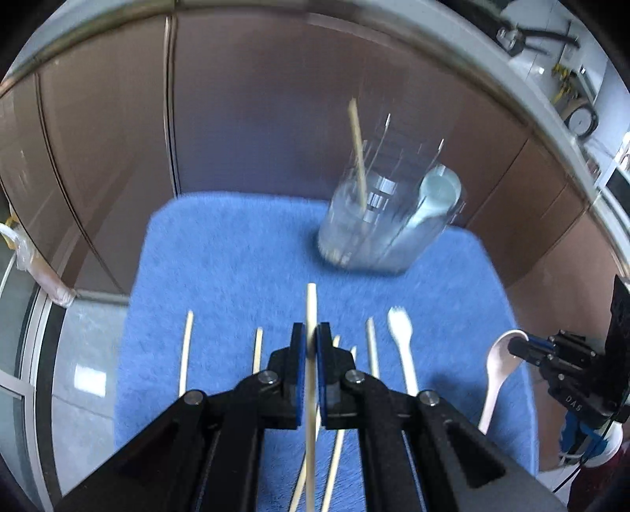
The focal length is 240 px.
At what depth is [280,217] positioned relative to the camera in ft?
1.09

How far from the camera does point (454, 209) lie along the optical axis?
0.775ft

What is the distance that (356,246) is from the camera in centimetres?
27.3

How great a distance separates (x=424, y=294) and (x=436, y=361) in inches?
3.79

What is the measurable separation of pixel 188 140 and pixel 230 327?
9.62 inches

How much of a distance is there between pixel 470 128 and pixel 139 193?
53.1cm

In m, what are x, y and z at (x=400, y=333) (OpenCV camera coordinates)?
(0.105, 0.081, 0.265)

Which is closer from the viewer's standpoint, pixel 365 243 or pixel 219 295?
pixel 219 295

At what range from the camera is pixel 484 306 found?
329 mm

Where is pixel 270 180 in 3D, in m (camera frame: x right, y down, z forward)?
(-0.061, -0.124, 0.336)

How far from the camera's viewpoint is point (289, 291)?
0.882ft

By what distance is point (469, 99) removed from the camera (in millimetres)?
224

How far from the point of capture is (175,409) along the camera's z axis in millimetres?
55

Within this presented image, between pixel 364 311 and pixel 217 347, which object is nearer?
pixel 217 347

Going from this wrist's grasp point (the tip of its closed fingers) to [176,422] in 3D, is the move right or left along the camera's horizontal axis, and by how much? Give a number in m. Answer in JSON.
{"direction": "left", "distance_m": 0.039}

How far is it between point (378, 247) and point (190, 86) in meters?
0.30

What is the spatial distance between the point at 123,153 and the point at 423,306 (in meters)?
0.48

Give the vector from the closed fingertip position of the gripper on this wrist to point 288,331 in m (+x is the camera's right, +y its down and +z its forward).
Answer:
(-0.024, 0.033, 0.110)

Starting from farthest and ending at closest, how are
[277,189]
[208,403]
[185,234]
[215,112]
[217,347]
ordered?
[277,189] > [185,234] > [215,112] > [217,347] > [208,403]

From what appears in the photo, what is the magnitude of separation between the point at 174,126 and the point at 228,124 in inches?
2.92

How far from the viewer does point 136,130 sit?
224 mm

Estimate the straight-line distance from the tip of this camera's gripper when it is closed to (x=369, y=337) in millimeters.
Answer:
147

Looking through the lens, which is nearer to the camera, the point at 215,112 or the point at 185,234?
the point at 215,112

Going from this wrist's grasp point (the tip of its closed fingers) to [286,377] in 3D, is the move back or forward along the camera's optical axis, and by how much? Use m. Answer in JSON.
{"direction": "back", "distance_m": 0.051}

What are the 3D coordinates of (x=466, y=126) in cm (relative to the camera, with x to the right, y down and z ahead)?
(23.1, -20.8, 26.3)

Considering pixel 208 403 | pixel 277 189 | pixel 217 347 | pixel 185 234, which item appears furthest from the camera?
pixel 277 189

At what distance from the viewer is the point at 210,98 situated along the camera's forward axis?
0.22m
